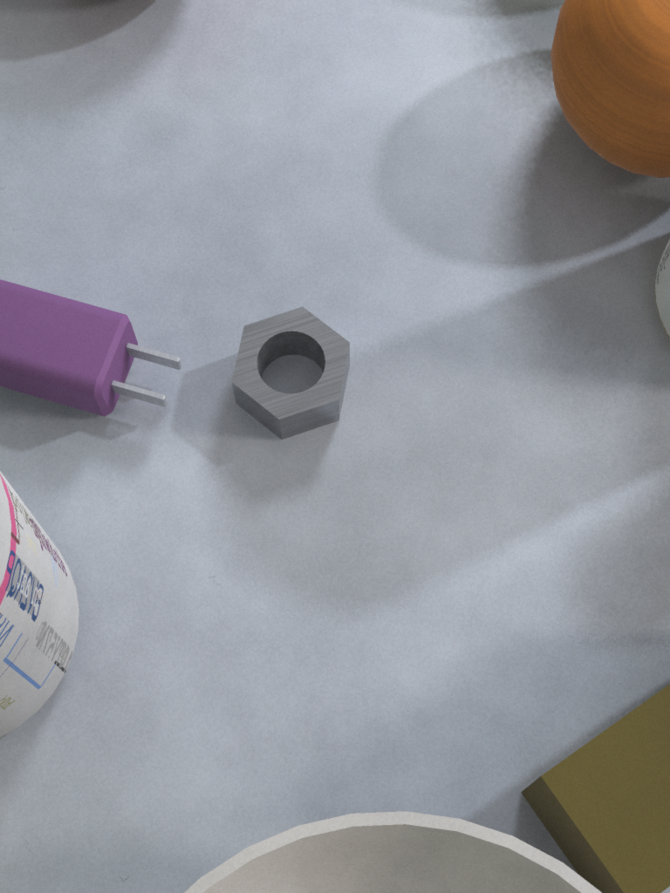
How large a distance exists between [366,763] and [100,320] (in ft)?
0.488

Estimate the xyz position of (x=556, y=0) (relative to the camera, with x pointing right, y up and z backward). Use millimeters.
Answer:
(76, 154, -455)

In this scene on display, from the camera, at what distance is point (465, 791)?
36.3 cm

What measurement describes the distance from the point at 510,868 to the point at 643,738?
0.151 feet

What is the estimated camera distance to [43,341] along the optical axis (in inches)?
15.18

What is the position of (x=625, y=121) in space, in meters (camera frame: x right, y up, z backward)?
(0.085, 0.095, -0.387)

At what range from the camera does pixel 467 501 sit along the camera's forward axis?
392 mm

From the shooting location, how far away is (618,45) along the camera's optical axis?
1.239ft

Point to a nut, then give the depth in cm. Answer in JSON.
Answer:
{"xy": [278, 344], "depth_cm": 40.0}

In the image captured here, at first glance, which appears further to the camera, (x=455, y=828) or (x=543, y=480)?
(x=543, y=480)

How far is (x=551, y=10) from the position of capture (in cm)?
45.4

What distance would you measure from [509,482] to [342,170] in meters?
0.119

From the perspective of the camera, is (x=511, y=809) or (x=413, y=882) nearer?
(x=413, y=882)

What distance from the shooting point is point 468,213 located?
0.426 meters

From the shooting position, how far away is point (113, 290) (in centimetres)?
41.7

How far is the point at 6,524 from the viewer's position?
29.5 centimetres

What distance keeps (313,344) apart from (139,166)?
0.301ft

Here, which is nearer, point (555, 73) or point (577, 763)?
point (577, 763)
